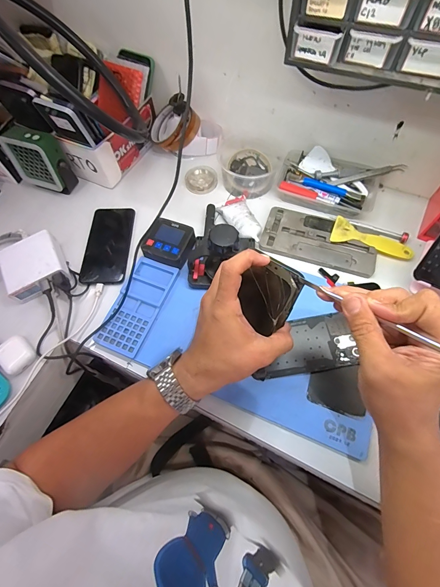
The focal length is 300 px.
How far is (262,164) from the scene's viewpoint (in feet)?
1.848

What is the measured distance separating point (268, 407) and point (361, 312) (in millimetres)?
193

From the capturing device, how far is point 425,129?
0.452 metres

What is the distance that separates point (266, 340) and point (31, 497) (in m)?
0.272

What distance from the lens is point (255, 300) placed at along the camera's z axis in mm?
369

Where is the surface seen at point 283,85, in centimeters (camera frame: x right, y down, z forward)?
(10.6, -35.0, 48.8)

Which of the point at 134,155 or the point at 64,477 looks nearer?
the point at 64,477

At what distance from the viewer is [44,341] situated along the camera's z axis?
44.8 cm

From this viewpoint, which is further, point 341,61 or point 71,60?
point 71,60

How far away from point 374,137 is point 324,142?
8.1cm

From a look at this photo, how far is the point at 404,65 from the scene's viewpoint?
0.303m

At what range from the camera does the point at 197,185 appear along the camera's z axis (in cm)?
57.3

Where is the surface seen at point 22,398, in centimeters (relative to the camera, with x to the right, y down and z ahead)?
(-27.5, 14.4, 41.8)

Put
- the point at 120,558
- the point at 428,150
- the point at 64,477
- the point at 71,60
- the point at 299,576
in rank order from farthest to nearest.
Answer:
the point at 71,60, the point at 428,150, the point at 299,576, the point at 64,477, the point at 120,558

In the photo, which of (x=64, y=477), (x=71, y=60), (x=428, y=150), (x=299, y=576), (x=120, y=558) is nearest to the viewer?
(x=120, y=558)

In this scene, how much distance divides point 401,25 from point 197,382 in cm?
40.1

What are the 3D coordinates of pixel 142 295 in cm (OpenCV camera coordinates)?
(-12.0, 0.2, 46.3)

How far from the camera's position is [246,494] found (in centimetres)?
40.6

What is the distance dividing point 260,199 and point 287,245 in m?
0.119

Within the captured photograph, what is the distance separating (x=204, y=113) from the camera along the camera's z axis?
1.869 feet

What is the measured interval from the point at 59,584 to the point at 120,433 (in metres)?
0.124

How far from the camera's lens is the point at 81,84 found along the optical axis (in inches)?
21.06
